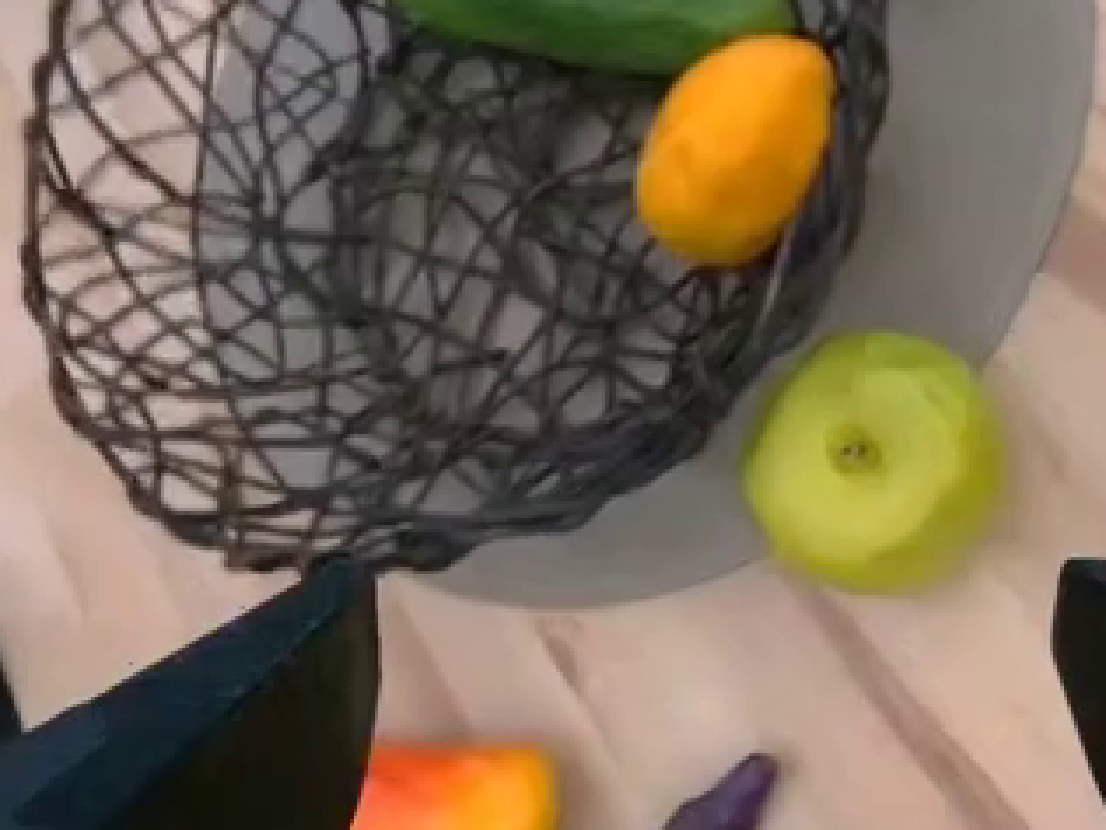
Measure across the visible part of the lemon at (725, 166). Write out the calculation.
True span ≈ 7.4 cm
Edges: (680, 258), (791, 36)
Span in pixels = √((791 - 680)² + (258 - 36)²) = 248 px
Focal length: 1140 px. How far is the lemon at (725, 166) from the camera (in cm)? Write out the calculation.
Depth = focal length × true span / span in pixels = 1140 × 7.4 / 248 = 34.0 cm
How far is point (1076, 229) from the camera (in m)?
0.348
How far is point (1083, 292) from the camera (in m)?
0.344
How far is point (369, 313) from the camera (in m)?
0.454
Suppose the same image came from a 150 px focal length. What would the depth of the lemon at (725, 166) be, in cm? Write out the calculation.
Depth = focal length × true span / span in pixels = 150 × 7.4 / 248 = 4.5 cm
